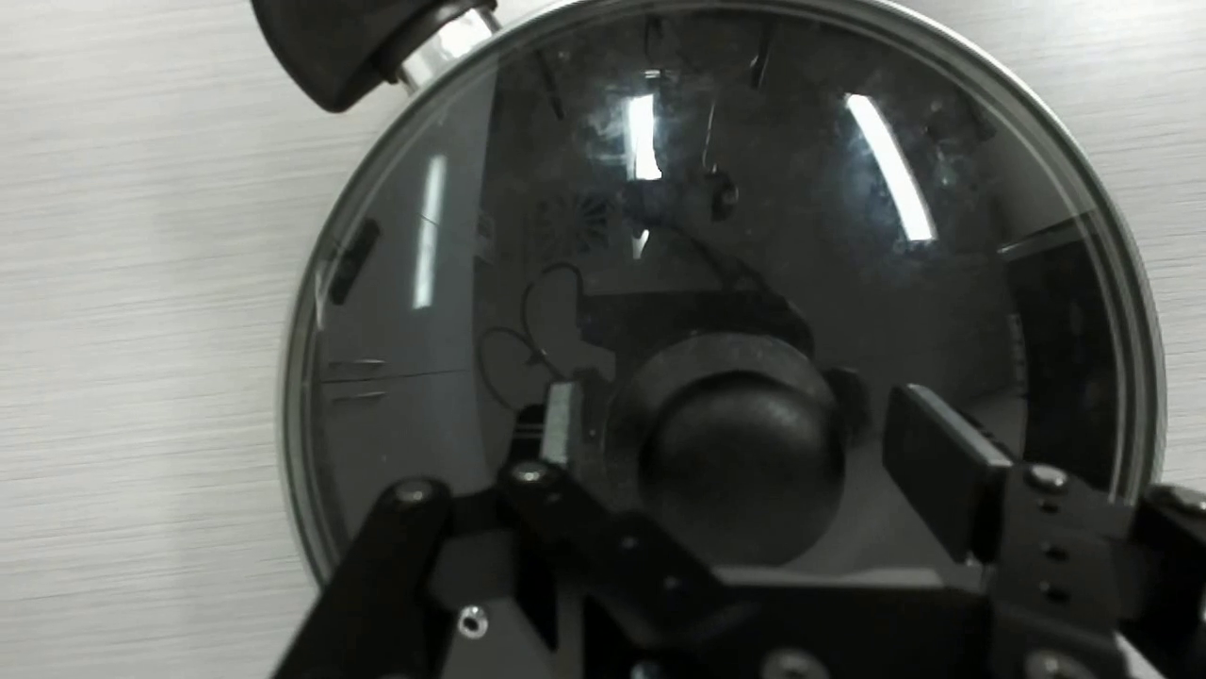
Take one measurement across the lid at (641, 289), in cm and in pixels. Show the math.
Real size ≈ 24.4 cm
Opposite edges: (302, 289), (1143, 289)
Size in pixels = 1143 - 302 = 841 px
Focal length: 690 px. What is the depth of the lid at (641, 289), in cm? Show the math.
Distance = focal length · real size / size in pixels = 690 · 24.4 / 841 = 20.0 cm
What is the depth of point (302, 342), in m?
0.207
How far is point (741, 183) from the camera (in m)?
0.198
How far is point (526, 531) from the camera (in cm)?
10.8
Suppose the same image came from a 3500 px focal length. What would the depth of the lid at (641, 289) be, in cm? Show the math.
Distance = focal length · real size / size in pixels = 3500 · 24.4 / 841 = 101.5 cm
